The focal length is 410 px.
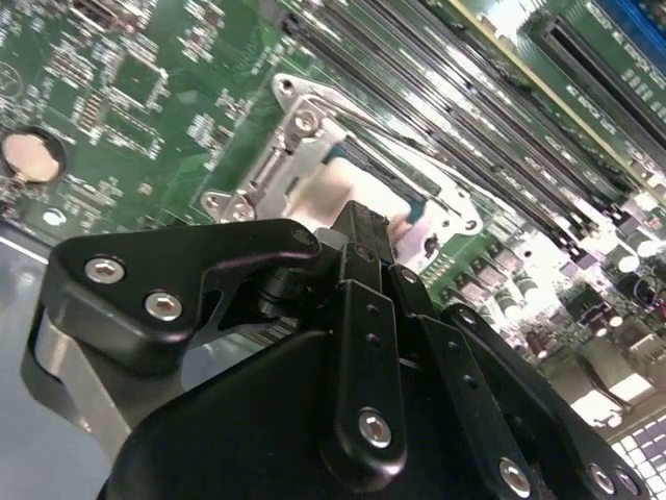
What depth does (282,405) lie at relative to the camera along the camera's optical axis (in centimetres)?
7.0

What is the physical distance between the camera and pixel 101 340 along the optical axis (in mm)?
69

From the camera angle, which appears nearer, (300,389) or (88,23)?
(300,389)

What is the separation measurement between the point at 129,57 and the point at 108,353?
120 millimetres

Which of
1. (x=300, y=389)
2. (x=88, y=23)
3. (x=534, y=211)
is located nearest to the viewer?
(x=300, y=389)

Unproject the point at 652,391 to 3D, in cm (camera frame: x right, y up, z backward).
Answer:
(14.9, -6.7, -18.9)

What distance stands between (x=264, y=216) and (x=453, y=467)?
121mm

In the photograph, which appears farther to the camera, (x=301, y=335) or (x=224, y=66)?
(x=224, y=66)

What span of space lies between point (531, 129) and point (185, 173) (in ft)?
0.45

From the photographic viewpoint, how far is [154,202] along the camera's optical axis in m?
0.17

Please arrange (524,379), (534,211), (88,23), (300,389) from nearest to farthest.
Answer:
(300,389), (524,379), (88,23), (534,211)

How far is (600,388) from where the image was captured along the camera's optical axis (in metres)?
0.19

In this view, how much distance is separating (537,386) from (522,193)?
0.305 ft

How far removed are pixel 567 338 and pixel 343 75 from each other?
17.2 centimetres

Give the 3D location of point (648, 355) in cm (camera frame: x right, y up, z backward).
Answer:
(15.2, -5.2, -19.5)

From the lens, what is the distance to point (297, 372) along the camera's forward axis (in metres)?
0.08

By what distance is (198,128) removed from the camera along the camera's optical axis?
159mm

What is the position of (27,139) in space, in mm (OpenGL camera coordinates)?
(-116, 41, -155)

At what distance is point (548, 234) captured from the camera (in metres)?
0.18

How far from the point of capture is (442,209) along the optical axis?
0.17 m

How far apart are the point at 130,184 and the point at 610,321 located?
0.733 ft

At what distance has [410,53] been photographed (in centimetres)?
14.3

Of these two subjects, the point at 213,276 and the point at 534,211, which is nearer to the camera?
the point at 213,276
